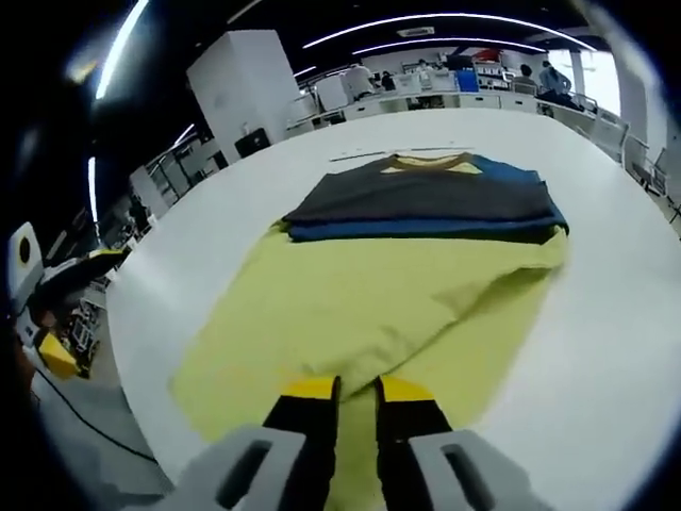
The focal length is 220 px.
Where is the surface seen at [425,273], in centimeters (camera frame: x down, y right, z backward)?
(0.1, 5.4, -16.3)

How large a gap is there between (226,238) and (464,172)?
374mm

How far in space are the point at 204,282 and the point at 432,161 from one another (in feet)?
1.223

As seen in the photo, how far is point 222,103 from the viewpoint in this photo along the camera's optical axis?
194.7cm

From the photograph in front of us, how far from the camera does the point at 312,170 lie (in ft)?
1.412

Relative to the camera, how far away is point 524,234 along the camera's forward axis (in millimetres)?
152

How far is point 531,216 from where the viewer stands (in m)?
0.151

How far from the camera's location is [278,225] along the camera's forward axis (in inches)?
10.78

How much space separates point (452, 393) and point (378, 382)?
0.042 meters

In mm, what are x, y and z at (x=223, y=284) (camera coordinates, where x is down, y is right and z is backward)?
(15, -155, -238)

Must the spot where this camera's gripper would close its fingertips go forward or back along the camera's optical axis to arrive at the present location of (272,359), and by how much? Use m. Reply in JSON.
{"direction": "forward", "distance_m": 0.021}

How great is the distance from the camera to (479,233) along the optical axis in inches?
6.72

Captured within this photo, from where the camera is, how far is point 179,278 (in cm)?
30.1

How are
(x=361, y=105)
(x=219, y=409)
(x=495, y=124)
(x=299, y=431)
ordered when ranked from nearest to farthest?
1. (x=299, y=431)
2. (x=219, y=409)
3. (x=495, y=124)
4. (x=361, y=105)

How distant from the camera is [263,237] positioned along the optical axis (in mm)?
273

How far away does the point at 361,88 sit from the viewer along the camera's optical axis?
3.095 metres

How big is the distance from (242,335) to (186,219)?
68.0 cm

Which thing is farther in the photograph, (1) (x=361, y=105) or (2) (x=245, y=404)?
(1) (x=361, y=105)

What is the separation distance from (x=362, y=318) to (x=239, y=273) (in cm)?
16.9

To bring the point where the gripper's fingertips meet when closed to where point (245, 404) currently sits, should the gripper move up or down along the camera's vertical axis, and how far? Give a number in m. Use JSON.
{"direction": "down", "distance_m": 0.038}

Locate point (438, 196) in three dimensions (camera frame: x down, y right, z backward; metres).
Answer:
(-0.082, 0.092, -0.219)

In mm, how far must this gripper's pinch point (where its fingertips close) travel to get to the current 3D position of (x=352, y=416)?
35

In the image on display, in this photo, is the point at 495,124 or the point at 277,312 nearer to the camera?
the point at 277,312

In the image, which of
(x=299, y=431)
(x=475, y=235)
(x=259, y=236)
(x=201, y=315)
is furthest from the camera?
(x=259, y=236)

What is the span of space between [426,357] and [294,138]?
117.4cm

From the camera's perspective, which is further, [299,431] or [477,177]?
[477,177]

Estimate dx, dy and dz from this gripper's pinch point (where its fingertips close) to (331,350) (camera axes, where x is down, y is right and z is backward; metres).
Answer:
(-0.004, -0.025, -0.012)
